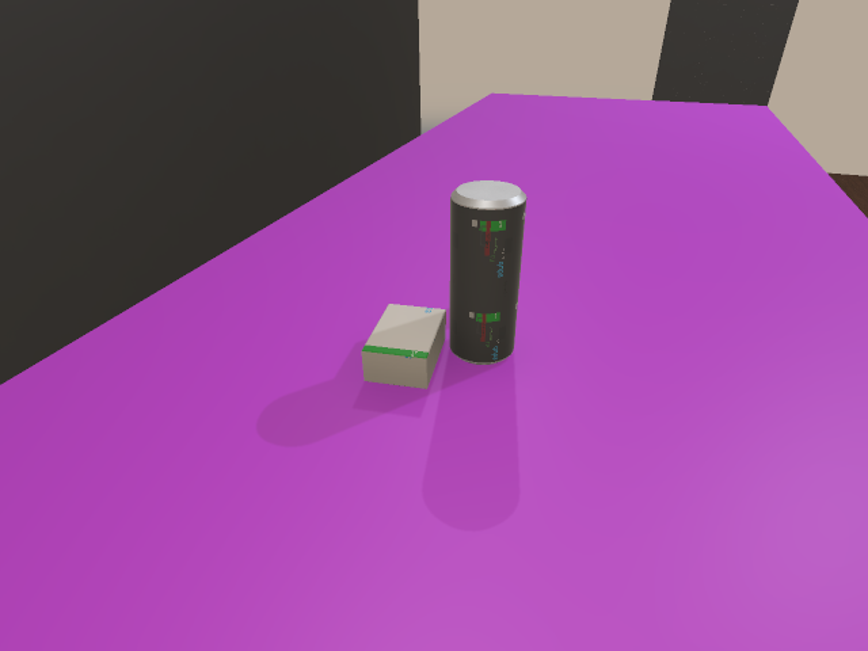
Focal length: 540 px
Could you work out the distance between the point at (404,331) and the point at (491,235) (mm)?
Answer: 103
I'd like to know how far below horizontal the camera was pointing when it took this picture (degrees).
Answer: 32
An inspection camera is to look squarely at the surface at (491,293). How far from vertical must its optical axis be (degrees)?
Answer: 90
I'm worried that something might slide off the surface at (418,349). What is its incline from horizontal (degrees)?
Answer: 1
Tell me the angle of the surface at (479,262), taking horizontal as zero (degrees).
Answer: 90
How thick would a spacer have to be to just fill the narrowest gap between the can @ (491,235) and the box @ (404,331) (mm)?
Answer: 6
